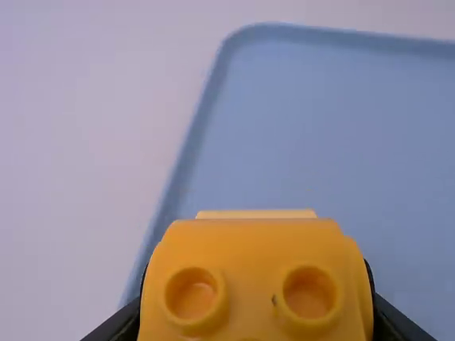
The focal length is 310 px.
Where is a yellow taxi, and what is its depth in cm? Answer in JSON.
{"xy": [250, 317], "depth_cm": 6.6}
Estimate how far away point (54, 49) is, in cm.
24.1
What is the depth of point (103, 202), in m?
0.169
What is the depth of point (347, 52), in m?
0.232
